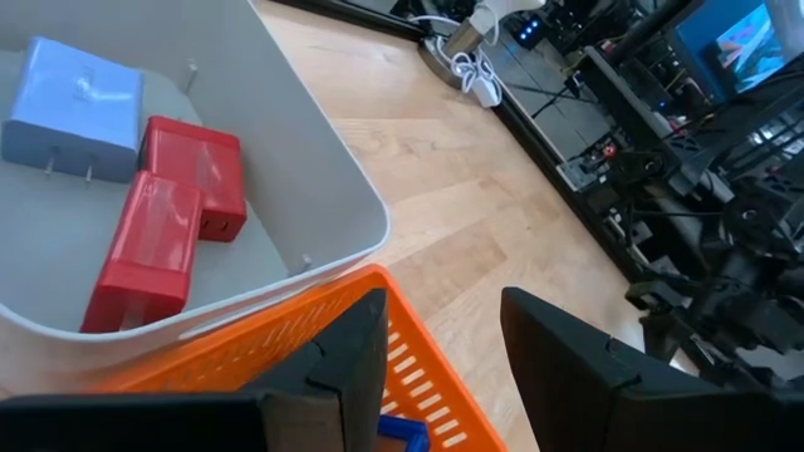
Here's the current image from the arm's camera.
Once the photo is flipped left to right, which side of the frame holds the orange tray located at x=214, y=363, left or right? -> right
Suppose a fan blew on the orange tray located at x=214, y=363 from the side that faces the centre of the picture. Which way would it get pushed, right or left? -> left
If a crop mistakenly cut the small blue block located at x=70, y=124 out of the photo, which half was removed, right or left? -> left
